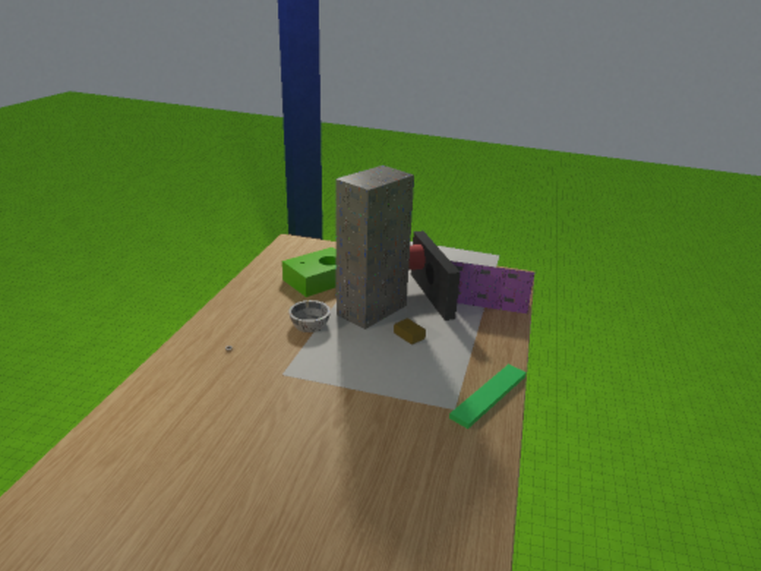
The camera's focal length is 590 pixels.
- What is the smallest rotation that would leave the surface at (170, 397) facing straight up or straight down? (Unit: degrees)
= 0
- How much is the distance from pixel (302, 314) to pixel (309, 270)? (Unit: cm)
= 10.8
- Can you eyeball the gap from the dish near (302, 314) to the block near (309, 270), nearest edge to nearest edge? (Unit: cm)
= 6.0
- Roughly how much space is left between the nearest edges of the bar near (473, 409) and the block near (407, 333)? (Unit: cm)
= 14.8
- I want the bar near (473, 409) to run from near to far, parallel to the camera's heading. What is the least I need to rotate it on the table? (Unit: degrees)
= 41
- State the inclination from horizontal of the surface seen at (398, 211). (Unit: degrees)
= 90
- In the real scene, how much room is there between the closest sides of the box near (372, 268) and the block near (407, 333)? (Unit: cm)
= 4.2
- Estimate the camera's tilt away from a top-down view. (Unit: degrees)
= 61
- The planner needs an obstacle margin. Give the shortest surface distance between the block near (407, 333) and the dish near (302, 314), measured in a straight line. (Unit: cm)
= 11.0
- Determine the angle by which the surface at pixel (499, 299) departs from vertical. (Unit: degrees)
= 0
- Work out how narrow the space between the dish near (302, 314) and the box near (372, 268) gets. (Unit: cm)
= 1.9
